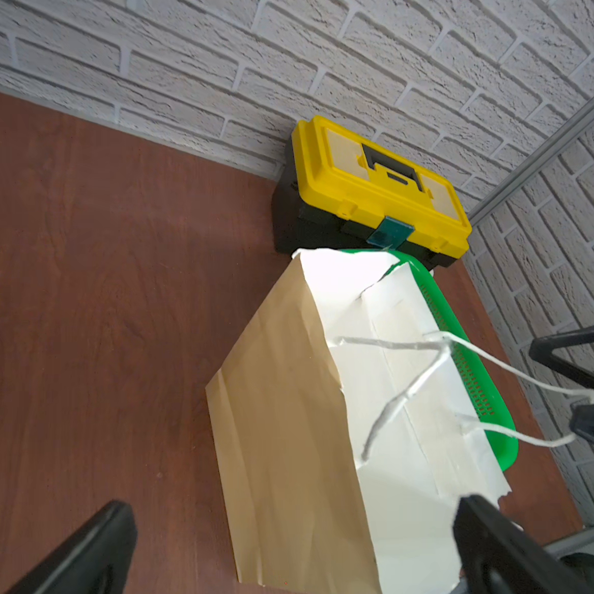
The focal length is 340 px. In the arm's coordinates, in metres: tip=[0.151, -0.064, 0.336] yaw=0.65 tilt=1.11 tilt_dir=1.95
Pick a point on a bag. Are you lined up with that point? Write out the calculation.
Bag: pixel (341, 531)
Going straight down, the gripper lands at: (139, 535)
Offset right in the picture ~ 0.090 m
Offset up in the picture ~ -0.002 m
Picture right, in the arm's axes = (cos(yaw), sin(yaw)) = (cos(0.65), sin(0.65)) = (0.796, 0.605)
Picture up, in the arm's axes = (-sin(yaw), cos(yaw)) = (-0.605, 0.796)
Move = offset right * picture right + offset up * picture up = 0.090 * (0.796, 0.605) + (-0.002) * (-0.605, 0.796) = (0.073, 0.053) m
Target = tip + move = (0.151, -0.064) + (0.073, 0.053) = (0.224, -0.011) m
Distance to move = sqrt(0.073**2 + 0.053**2) = 0.090 m
Lined up (within 0.02 m)? 0.090 >= 0.02, so no
